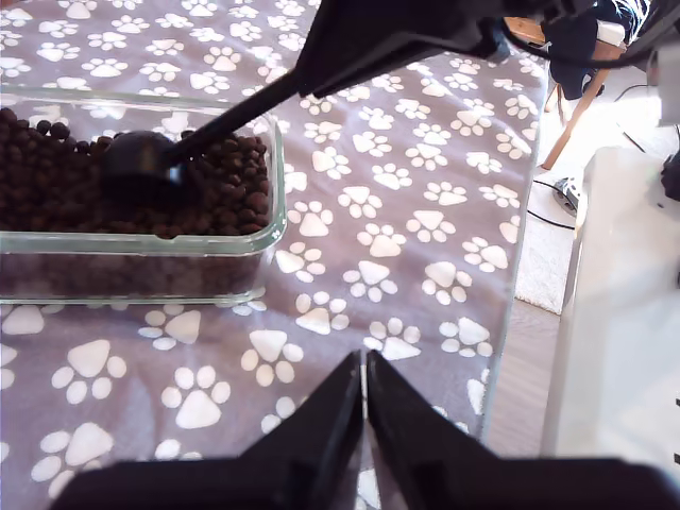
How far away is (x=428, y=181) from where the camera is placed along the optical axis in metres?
0.375

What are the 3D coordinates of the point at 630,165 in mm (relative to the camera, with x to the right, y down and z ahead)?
(253, -86, 432)

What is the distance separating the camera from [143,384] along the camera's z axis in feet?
0.776

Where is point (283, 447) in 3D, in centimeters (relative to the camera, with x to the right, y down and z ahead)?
(-1.1, 3.2, 8.3)

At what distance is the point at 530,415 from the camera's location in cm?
25.8

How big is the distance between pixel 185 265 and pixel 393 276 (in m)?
0.131

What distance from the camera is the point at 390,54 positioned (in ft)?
0.646

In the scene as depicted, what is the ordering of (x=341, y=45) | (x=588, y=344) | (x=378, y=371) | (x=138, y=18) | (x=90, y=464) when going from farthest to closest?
(x=138, y=18), (x=588, y=344), (x=90, y=464), (x=341, y=45), (x=378, y=371)

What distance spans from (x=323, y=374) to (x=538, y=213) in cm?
144.2

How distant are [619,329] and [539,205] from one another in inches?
53.19

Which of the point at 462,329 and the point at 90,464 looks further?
the point at 462,329

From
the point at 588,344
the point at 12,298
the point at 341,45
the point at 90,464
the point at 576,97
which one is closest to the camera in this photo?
the point at 341,45

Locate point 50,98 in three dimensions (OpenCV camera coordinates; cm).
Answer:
(-17.2, -9.4, 27.9)

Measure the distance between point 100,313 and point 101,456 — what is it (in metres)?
0.076

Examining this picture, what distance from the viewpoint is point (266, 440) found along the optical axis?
87mm

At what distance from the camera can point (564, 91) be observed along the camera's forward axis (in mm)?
1601

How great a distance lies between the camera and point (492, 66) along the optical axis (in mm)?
518

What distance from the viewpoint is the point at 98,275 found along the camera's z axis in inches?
9.30

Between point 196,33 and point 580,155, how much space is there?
1742 mm

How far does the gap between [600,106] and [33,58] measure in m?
2.286

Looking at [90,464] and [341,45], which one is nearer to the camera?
[341,45]

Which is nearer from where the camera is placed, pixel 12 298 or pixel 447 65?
pixel 12 298

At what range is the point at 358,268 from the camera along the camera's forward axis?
1.008 ft
